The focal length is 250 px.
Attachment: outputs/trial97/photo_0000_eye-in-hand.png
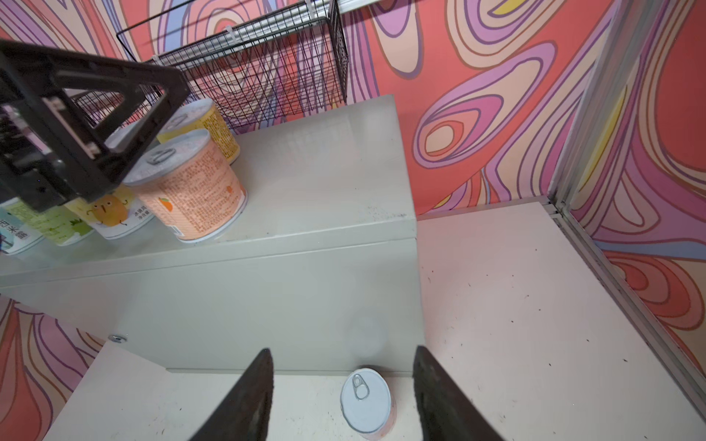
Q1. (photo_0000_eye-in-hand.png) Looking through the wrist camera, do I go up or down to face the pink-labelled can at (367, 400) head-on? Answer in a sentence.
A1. To point straight at the pink-labelled can at (367, 400), the robot's hand shifts in its camera picture down.

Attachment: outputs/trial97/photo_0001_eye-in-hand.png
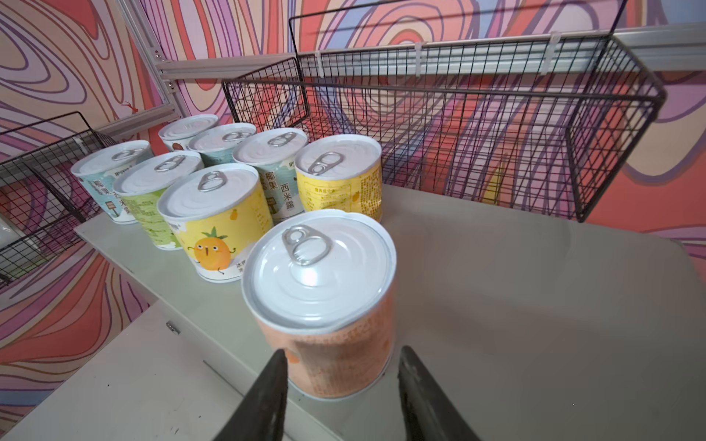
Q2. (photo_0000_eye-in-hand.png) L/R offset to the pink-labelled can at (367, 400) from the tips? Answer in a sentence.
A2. The left/right gap between the gripper fingers and the pink-labelled can at (367, 400) measures 4.4 cm right.

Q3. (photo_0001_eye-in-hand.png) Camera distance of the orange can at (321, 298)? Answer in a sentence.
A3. Looking through the camera, the orange can at (321, 298) is about 10.5 cm away.

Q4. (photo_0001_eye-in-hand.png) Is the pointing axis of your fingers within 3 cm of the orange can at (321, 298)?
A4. Yes.

